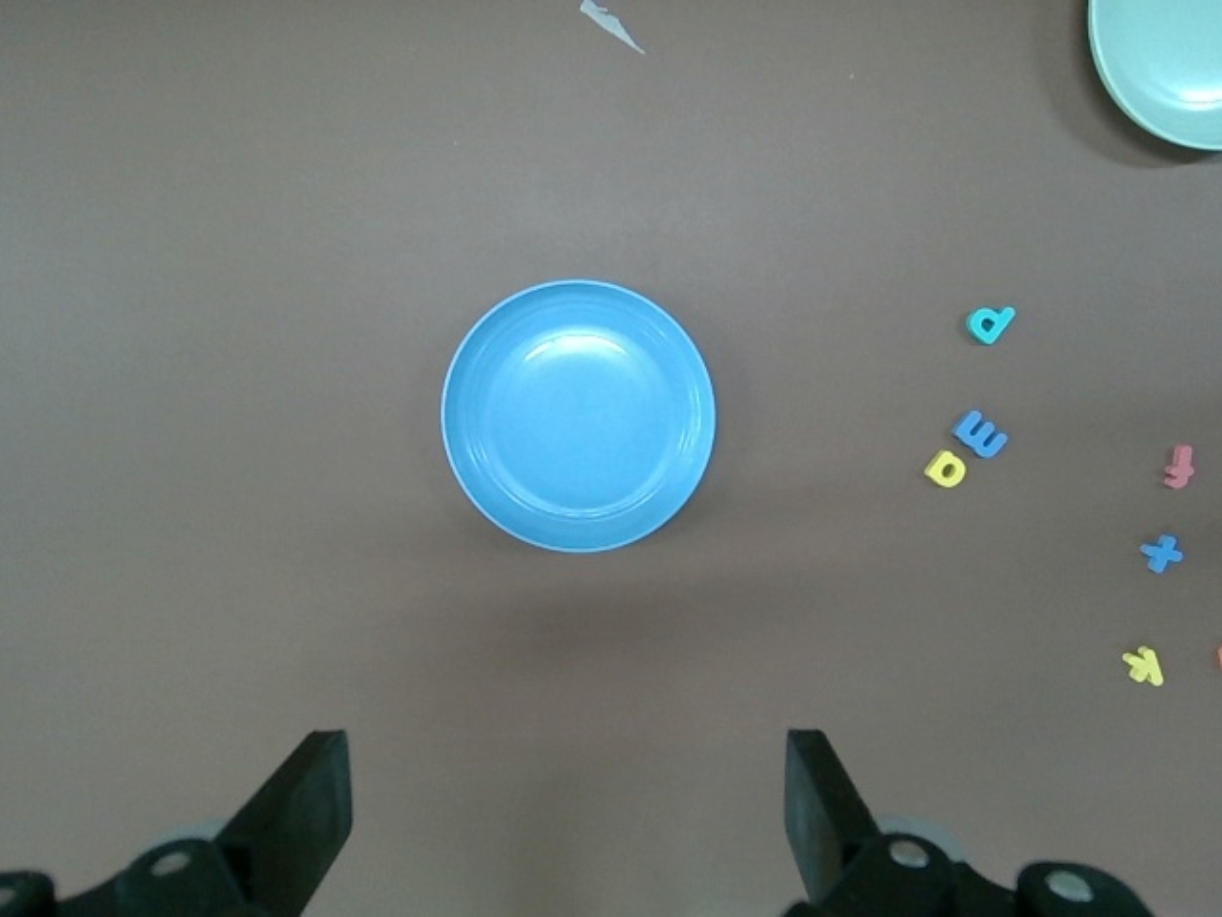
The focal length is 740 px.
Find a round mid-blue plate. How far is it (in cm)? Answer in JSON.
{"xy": [579, 415], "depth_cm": 55.2}
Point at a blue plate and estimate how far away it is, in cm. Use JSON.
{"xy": [1156, 48], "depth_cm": 51.1}
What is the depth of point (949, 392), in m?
0.559
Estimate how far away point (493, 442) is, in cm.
55.2
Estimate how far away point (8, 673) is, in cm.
58.9
